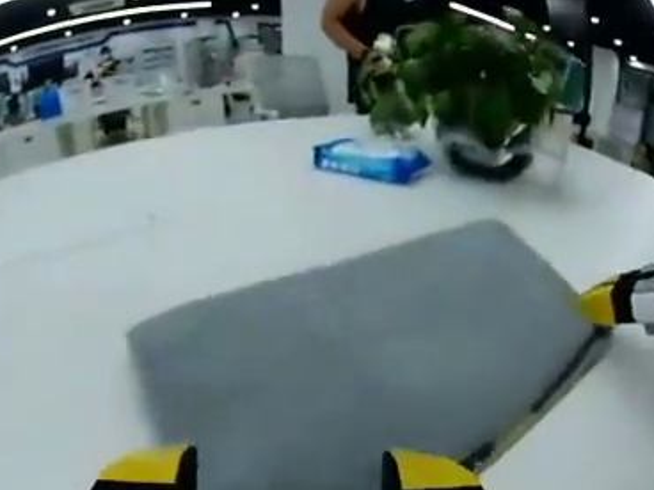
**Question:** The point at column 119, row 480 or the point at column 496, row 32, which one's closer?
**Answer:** The point at column 119, row 480.

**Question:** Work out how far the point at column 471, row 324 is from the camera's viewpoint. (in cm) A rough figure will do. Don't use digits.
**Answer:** Twenty-three centimetres.

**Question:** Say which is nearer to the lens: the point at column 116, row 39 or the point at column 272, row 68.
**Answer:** The point at column 272, row 68.

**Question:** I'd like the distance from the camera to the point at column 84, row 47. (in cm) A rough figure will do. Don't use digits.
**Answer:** Four hundred six centimetres.

